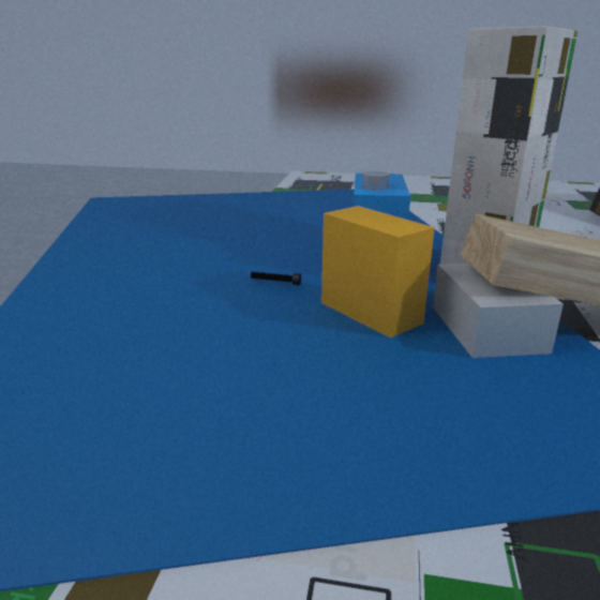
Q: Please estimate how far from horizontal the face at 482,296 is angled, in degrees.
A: 0 degrees
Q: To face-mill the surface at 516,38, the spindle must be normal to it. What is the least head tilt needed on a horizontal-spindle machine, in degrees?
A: 0 degrees
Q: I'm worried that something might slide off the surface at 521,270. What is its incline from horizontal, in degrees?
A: 90 degrees
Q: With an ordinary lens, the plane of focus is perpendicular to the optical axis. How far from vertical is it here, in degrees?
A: 24 degrees
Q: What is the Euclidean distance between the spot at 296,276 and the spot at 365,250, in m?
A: 0.087 m
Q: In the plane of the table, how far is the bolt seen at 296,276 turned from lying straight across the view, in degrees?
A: 13 degrees
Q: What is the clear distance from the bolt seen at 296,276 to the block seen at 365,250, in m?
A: 0.032 m
